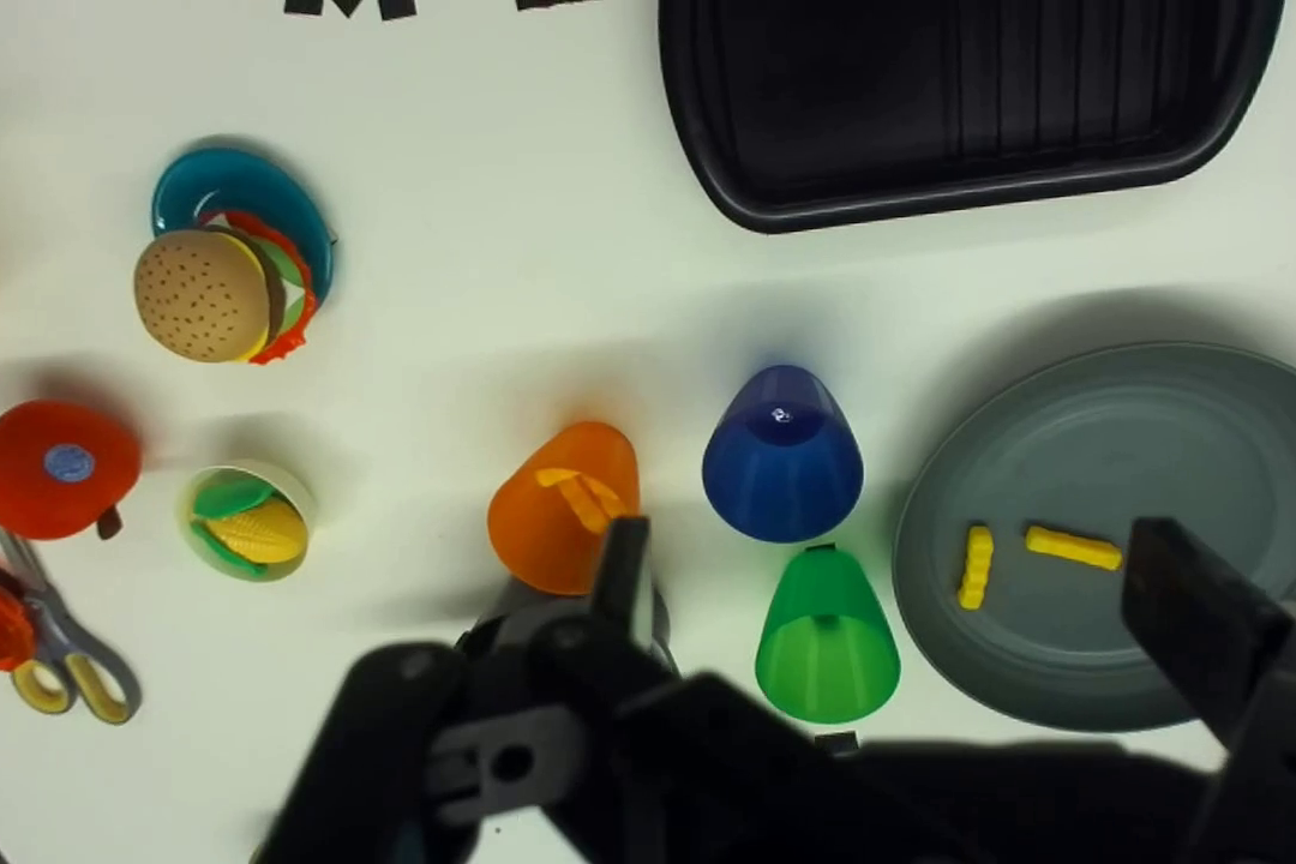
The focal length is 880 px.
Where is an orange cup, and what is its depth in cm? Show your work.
Position in the image: (544, 529)
Edges: (517, 579), (617, 427)
Span in pixels = √((617 − 517)² + (579 − 427)²) = 182 px
Actual span ≈ 9.9 cm
Depth = focal length × actual span ÷ span in pixels = 880 × 9.9 ÷ 182 = 47.9 cm
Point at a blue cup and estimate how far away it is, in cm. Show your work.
Position in the image: (781, 461)
Edges: (738, 530), (833, 397)
Span in pixels = √((833 − 738)² + (530 − 397)²) = 163 px
Actual span ≈ 8.3 cm
Depth = focal length × actual span ÷ span in pixels = 880 × 8.3 ÷ 163 = 44.8 cm
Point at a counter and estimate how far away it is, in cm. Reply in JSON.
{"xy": [481, 180], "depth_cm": 45.4}
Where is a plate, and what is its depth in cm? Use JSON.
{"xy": [1249, 445], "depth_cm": 47.8}
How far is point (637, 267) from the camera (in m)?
0.468
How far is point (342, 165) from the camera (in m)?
0.457
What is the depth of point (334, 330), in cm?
50.1
